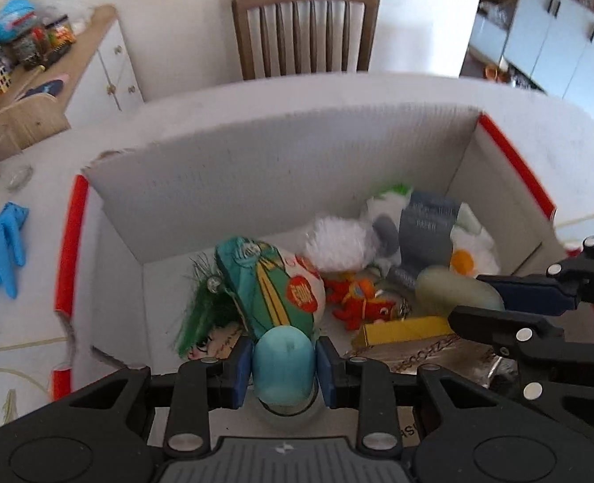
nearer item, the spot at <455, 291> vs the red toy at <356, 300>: The spot at <455, 291>.
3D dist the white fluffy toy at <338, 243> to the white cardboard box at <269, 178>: 6.4 centimeters.
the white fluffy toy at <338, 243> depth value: 22.3 centimeters.
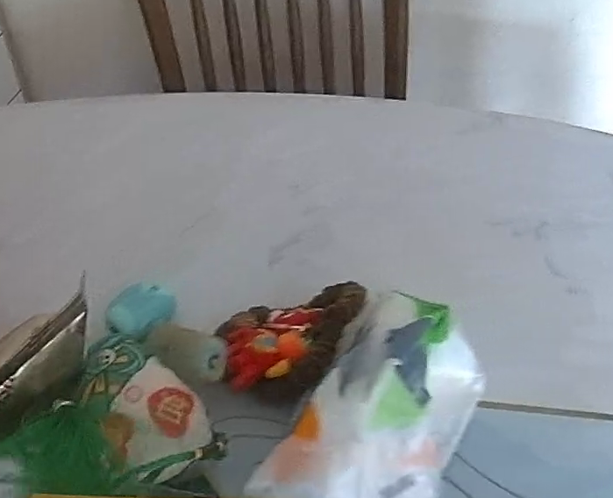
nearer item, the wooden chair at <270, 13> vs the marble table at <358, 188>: The marble table.
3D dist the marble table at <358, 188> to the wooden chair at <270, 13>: 79.1 centimeters.
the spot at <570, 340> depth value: 32.4 centimeters.
